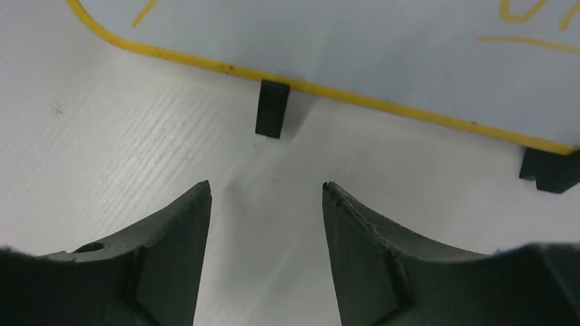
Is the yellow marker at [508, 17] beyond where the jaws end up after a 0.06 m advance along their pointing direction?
No
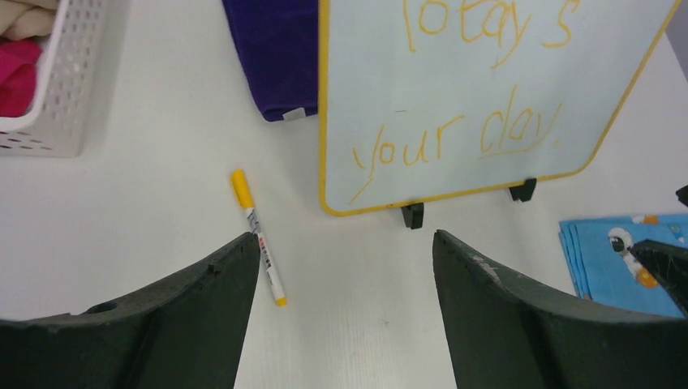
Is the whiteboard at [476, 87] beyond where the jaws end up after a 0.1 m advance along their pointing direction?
Yes
